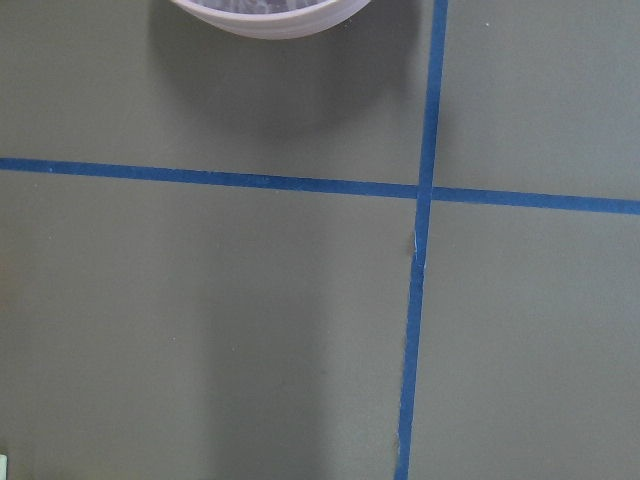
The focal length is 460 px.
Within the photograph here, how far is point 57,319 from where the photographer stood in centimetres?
35.7

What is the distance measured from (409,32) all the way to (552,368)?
26.3 cm

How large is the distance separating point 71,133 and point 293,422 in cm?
27.8

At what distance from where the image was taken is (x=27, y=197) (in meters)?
0.360

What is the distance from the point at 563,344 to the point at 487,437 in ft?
0.282

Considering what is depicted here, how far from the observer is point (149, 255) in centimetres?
35.2

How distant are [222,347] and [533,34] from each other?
321 mm

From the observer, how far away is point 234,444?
346mm

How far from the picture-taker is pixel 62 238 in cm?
35.8

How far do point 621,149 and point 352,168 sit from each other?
0.623ft

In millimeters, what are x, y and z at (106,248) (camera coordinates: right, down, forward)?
(-165, 8, 355)

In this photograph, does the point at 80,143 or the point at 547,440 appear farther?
the point at 80,143

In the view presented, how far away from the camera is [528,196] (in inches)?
13.00

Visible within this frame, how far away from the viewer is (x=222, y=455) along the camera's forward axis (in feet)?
1.138

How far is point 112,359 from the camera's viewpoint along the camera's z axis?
35.4 centimetres

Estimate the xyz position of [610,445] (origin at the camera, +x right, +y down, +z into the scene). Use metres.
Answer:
(0.205, 0.147, 0.326)

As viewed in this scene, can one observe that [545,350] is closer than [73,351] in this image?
Yes

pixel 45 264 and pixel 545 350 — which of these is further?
pixel 45 264

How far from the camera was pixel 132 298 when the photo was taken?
0.353 m

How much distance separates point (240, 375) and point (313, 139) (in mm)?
184

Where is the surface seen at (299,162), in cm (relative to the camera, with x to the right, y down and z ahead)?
(-1.6, -5.6, 34.3)
